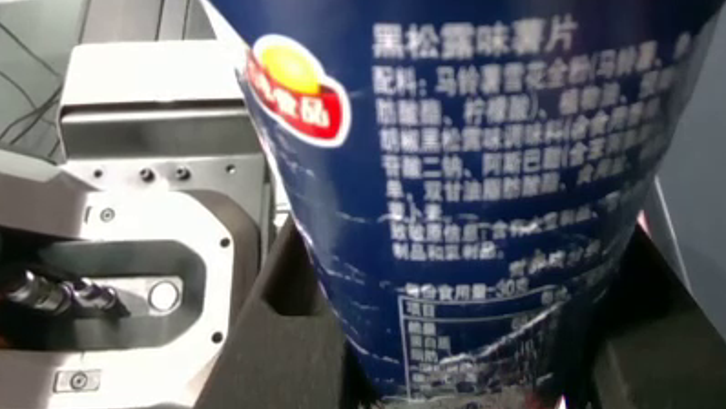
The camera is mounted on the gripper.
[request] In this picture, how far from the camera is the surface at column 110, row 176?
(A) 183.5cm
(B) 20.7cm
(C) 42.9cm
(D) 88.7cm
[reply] (C) 42.9cm
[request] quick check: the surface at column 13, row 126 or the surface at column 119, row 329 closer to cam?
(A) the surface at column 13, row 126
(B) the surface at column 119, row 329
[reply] (B) the surface at column 119, row 329
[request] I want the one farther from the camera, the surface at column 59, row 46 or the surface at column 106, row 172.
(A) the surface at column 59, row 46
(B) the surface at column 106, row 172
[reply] (A) the surface at column 59, row 46
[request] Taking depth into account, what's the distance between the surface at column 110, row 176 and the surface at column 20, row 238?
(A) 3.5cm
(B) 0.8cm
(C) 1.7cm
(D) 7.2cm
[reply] (D) 7.2cm
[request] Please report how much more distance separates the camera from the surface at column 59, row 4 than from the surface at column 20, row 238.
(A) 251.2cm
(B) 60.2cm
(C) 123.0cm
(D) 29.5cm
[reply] (C) 123.0cm
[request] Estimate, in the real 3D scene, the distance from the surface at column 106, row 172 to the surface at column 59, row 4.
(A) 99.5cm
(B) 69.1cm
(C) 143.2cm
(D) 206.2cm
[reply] (C) 143.2cm
